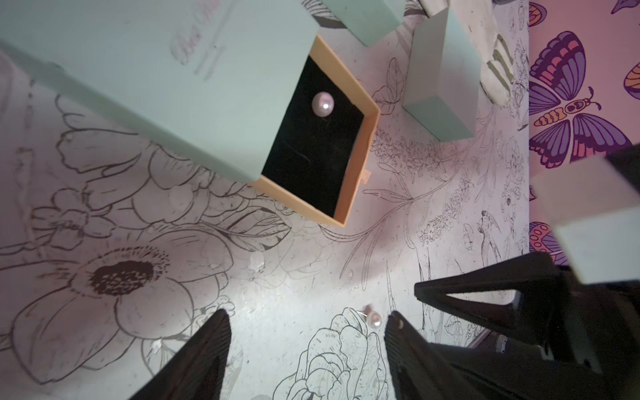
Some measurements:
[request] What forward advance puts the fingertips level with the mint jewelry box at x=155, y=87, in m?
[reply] 0.030 metres
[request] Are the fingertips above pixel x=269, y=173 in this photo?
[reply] No
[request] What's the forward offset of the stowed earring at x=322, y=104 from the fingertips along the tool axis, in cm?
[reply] 8.4 centimetres
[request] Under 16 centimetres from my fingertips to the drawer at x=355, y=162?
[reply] Yes
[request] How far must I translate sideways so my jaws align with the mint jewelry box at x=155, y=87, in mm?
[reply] Left: 57 millimetres
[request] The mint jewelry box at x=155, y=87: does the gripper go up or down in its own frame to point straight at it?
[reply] Up
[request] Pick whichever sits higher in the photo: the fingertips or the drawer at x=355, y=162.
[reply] The drawer at x=355, y=162
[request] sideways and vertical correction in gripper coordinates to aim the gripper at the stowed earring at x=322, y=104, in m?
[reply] Right: 0.008 metres, up: 0.073 metres
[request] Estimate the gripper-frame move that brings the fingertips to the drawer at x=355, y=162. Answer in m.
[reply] Right: 0.033 metres, up: 0.036 metres, forward: 0.091 metres
